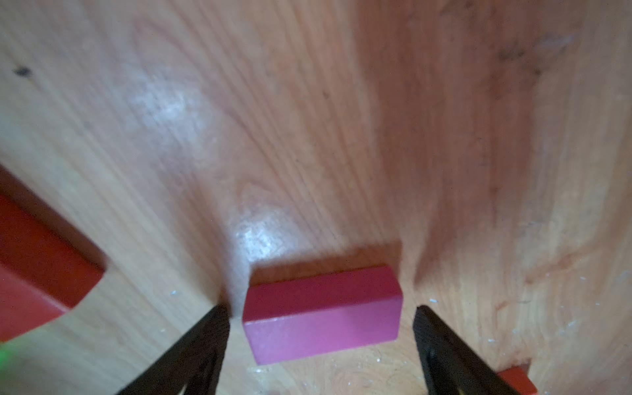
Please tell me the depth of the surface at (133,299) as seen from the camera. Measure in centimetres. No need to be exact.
8 centimetres
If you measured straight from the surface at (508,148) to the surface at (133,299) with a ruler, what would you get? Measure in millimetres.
147 millimetres
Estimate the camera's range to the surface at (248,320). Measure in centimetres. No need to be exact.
8 centimetres
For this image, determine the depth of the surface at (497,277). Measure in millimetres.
108 millimetres
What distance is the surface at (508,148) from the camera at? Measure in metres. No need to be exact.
0.08 metres
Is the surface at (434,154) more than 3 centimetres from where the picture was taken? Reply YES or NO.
YES
